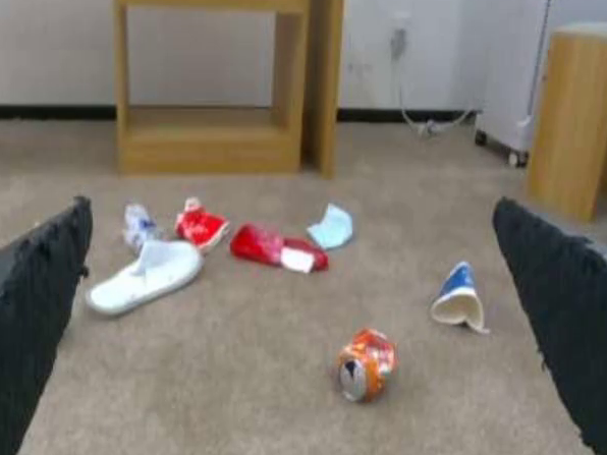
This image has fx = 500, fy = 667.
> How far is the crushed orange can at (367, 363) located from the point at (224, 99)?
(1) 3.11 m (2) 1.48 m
(2)
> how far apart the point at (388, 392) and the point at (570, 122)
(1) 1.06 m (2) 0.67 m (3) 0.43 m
(1)
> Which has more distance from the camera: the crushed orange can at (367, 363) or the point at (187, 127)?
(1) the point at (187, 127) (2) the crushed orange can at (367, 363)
(1)
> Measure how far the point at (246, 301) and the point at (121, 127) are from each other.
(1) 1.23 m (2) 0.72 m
(2)
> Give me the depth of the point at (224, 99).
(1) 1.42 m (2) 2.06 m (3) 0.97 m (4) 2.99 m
(2)
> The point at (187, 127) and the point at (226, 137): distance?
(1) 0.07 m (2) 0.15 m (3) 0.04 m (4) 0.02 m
(2)
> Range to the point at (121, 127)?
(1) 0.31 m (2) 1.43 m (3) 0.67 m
(2)
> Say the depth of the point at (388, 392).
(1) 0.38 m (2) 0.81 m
(2)
